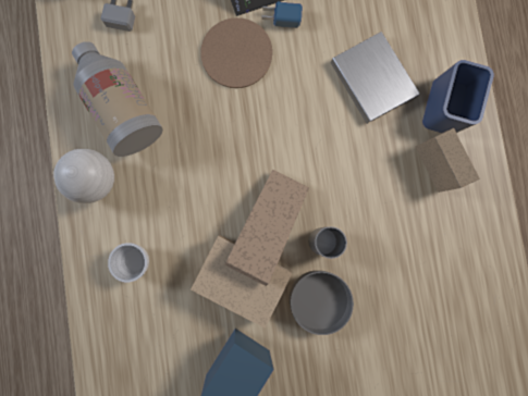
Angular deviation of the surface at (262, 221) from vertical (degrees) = 66
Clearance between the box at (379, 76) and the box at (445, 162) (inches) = 2.2
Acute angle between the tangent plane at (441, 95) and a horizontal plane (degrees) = 89
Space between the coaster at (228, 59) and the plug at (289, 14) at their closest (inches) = 0.3
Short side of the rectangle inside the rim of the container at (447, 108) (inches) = 1.6
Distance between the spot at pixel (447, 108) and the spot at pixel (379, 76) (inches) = 4.0
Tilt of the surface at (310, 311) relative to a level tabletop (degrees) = 0
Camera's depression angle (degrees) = 83
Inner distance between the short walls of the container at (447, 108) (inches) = 2.6
